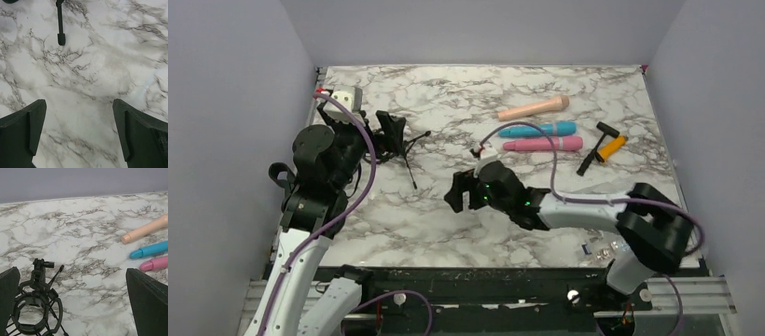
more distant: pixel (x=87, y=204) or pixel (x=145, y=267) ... Pixel (x=87, y=204).
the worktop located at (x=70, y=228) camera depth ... 24.5 inches.
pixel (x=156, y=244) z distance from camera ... 23.5 inches.
